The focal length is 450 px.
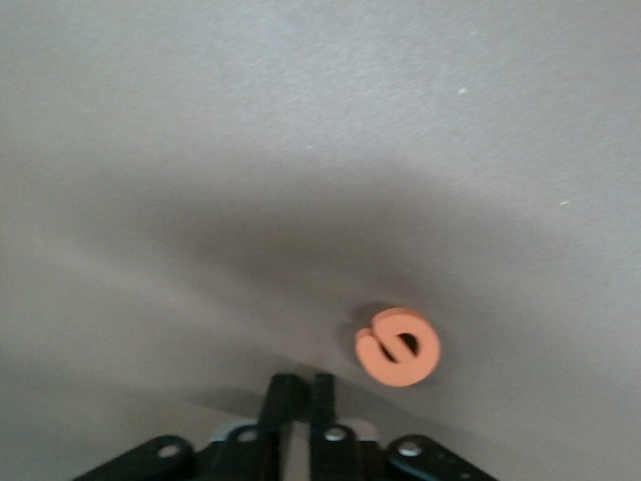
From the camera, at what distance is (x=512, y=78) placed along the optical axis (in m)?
0.134

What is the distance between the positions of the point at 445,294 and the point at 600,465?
0.087 metres

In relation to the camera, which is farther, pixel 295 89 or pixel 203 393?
pixel 203 393

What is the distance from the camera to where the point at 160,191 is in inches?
5.73

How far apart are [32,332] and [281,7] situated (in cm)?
13.8

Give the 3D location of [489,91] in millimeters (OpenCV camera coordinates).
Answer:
(52, -46, 135)

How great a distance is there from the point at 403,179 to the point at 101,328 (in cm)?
11.5

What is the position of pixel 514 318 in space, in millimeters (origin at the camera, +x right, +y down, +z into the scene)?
(66, 27, 149)

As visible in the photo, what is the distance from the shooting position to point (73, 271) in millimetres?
152

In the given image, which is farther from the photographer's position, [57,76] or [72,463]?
[72,463]

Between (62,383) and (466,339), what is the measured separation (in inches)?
5.66

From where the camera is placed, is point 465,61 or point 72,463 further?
point 72,463

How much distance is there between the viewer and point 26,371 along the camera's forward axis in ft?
0.524

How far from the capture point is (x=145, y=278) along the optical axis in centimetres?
15.1

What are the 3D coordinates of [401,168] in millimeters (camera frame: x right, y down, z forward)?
(26, -23, 141)

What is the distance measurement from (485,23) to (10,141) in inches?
6.10

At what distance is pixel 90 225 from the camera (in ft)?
0.487

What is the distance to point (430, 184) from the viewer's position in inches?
5.58

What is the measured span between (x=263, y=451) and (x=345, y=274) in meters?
0.060

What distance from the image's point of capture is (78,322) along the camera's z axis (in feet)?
0.509

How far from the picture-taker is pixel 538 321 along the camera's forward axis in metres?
0.149
